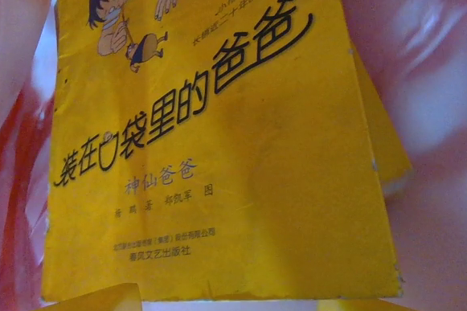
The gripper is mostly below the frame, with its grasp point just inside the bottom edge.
Question: how much up/down does the arm need to go, in the gripper frame, to face the yellow book located at (x=215, y=168) straight on
Measure in m.
Answer: Up 0.032 m.

Question: What left-right shift would put the TCP in line with the yellow book located at (x=215, y=168) in m?
Answer: Left 0.005 m.

Question: From the tips of the fingers, how far forward along the approach axis is the yellow book located at (x=215, y=168) in m?
Answer: Roughly 0.026 m.

